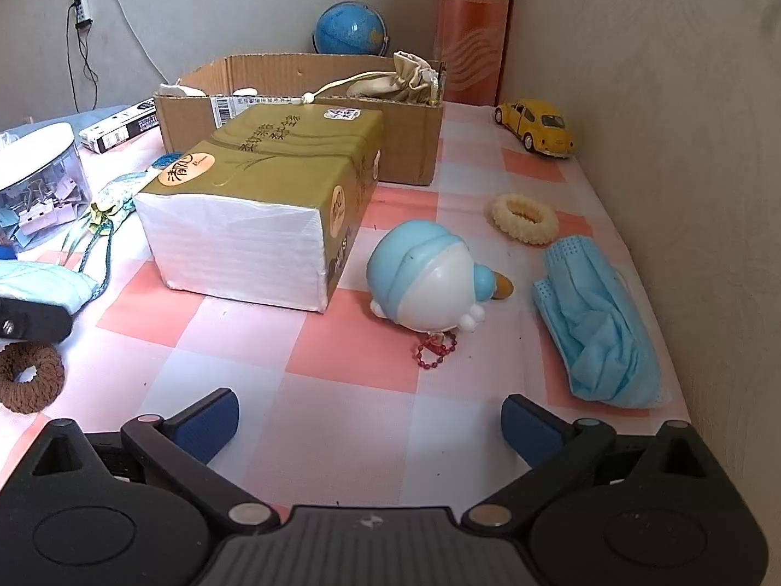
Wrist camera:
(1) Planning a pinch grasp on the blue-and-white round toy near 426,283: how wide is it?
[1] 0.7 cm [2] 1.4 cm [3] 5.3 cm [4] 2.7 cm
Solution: 3
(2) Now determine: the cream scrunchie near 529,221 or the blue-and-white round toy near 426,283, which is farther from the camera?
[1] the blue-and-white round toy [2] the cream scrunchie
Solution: 2
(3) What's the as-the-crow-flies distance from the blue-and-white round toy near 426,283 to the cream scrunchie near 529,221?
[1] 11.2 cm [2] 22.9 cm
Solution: 1
